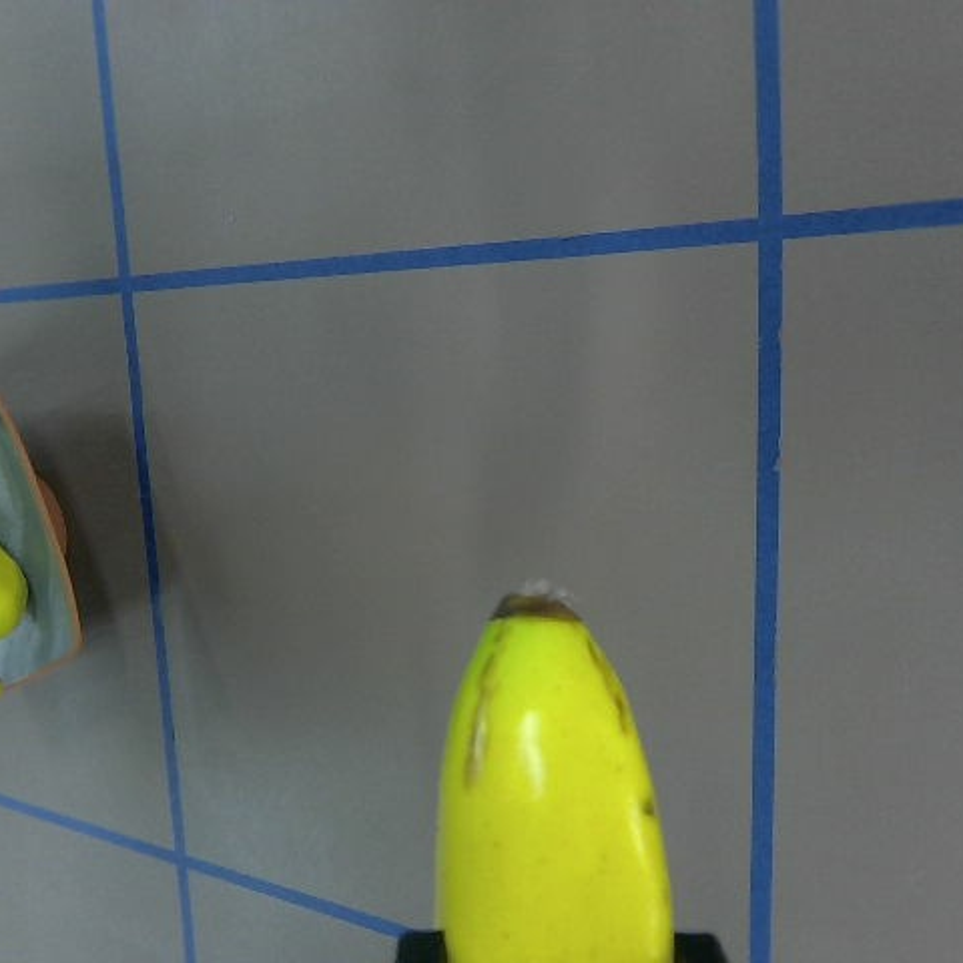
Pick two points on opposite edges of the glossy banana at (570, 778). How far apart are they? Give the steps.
True size: about 3.4 cm
Opposite edges: (442, 778), (651, 778)
Size in pixels = 651 - 442 = 209 px
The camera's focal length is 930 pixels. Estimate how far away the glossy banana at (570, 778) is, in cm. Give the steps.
Distance from the camera = focal length * true size / size in pixels = 930 * 3.4 / 209 = 15.1 cm
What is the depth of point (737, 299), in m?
0.409
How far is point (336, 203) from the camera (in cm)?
50.3
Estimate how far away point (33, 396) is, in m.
0.654
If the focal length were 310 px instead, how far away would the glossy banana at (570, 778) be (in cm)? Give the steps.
Distance from the camera = focal length * true size / size in pixels = 310 * 3.4 / 209 = 5.0 cm
